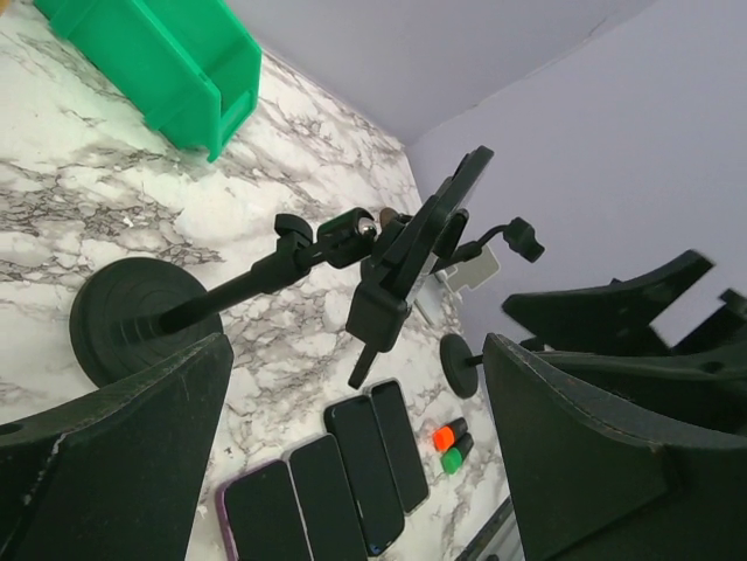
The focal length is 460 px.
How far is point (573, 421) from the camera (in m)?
0.082
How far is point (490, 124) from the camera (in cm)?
91.2
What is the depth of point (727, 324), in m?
0.243
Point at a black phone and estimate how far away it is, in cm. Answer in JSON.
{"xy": [388, 397], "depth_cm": 55.3}
